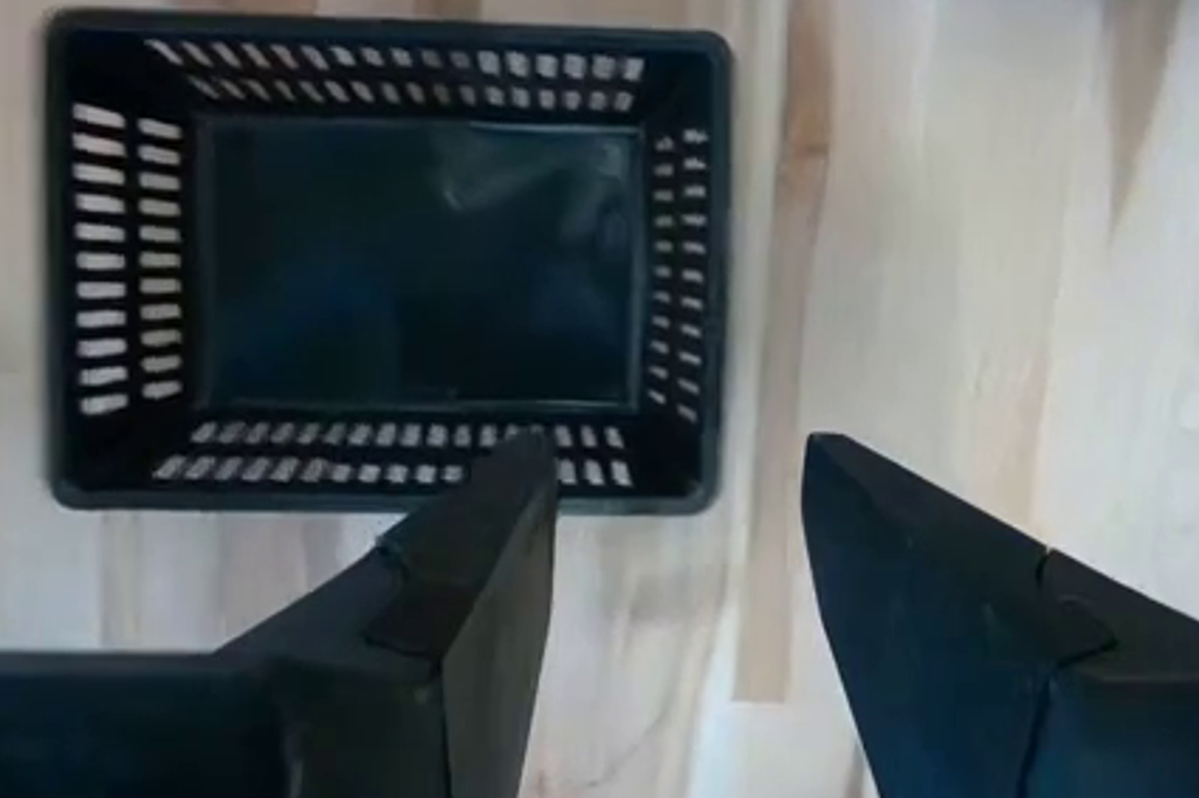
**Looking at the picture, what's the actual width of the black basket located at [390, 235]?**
Looks like 15.6 cm.

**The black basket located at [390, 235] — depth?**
26.4 cm.

